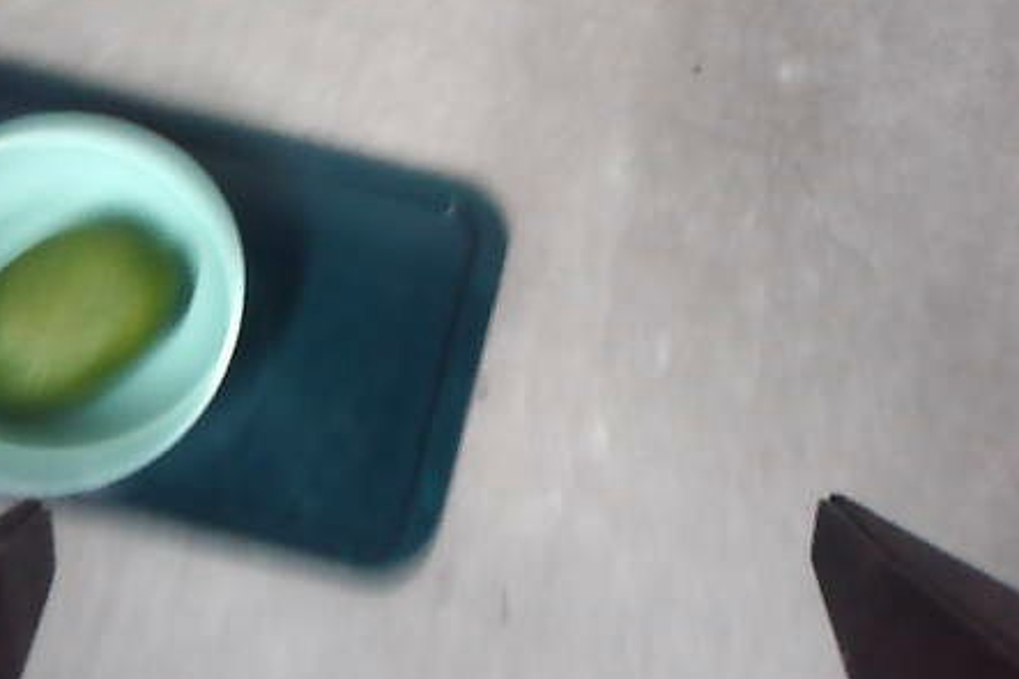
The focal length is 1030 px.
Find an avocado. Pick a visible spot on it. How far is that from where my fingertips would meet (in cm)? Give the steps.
Where the fingertips would meet: at (440, 531), depth ≈ 12.3 cm
Avocado: at (72, 316), depth ≈ 34.5 cm
Ahead = object depth - fingertip depth = 34.5 - 12.3 = 22.2 cm
Right of the fingertips ≈ -12.1 cm
Down from the fingertips ≈ -1.8 cm
Straight-line distance = √(ahead² + right² + down²) = √(22.2² + (-12.1)² + (-1.8)²) = 25.3 cm
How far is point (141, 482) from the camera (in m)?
0.390
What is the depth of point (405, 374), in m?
0.408
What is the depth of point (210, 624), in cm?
38.7
